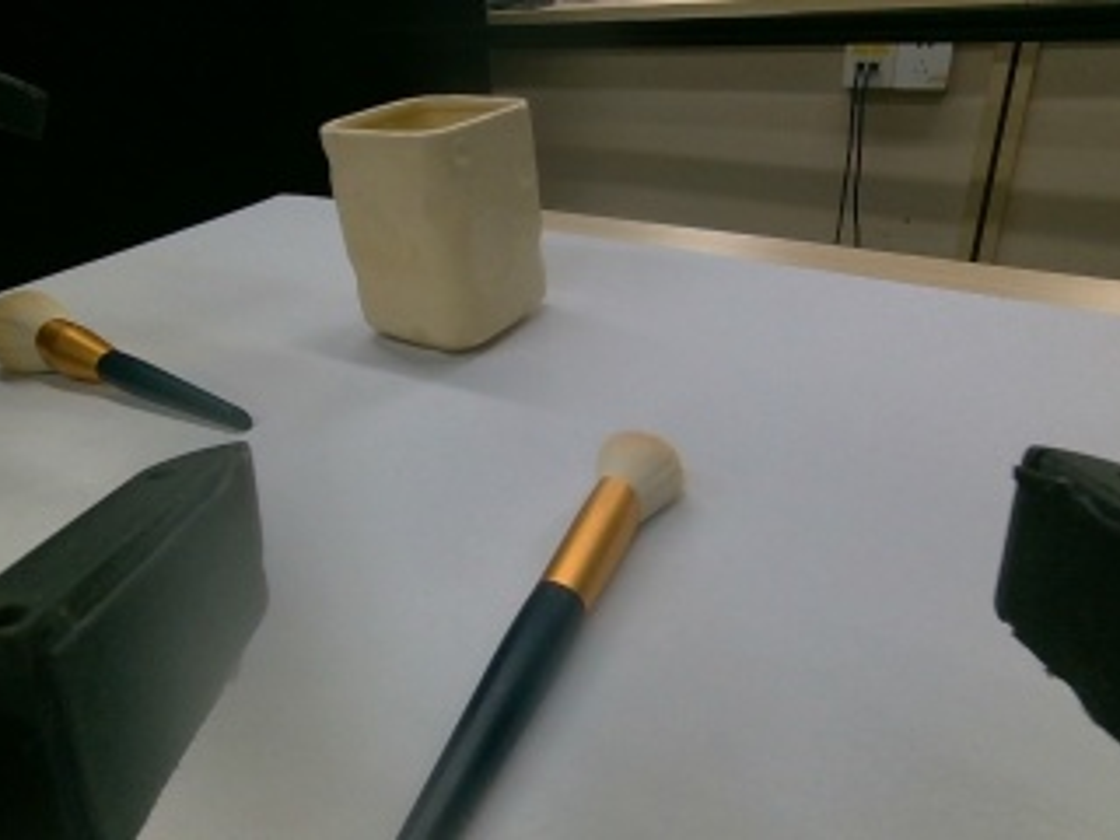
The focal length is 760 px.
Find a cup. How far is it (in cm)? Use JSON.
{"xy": [428, 152], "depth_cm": 32.4}
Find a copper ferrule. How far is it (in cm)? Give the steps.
Location: (600, 537)
Endpoints: (575, 526), (623, 554)
Apparent span = sqrt((623 - 575)^2 + (554 - 526)^2) = 56 px
Real span: about 1.7 cm
Depth = focal length * real span / apparent span = 760 * 1.7 / 56 = 23.1 cm
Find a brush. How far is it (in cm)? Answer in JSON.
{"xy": [638, 467], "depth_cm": 25.0}
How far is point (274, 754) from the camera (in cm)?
19.4
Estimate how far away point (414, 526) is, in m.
0.268
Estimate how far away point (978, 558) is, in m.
0.231
